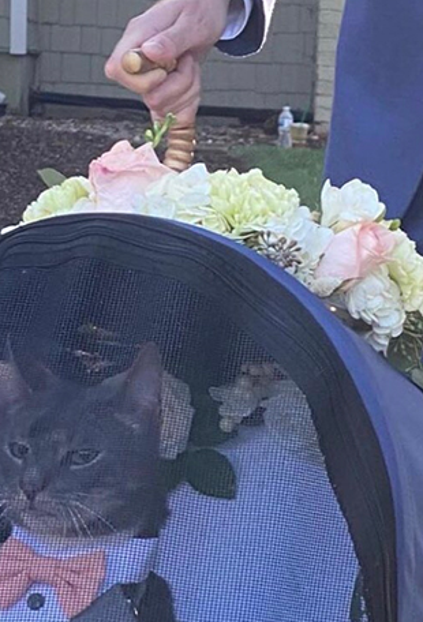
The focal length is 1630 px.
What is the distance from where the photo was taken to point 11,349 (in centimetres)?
140

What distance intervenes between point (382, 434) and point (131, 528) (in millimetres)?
223

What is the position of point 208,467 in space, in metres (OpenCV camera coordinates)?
(0.00, 0.13, 1.35)

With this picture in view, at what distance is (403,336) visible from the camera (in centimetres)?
153

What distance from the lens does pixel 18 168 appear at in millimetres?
9374

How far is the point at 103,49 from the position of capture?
47.8 feet

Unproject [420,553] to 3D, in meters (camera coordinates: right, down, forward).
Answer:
(0.18, 0.21, 1.39)

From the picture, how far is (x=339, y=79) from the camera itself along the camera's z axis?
2.14m

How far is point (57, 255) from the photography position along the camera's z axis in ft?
4.62

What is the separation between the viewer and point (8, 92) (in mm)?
13642

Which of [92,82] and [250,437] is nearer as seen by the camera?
[250,437]

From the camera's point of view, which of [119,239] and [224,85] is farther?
[224,85]

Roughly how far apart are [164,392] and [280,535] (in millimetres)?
153

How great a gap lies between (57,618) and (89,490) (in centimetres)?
11

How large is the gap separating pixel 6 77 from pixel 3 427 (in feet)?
41.0

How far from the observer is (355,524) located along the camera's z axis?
1336 mm

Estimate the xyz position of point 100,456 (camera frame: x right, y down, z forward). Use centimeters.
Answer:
(-9, 12, 134)

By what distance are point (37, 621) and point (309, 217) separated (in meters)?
0.47

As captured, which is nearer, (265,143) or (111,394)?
(111,394)

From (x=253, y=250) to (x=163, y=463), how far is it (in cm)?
23

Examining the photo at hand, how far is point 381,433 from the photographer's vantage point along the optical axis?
1352 mm
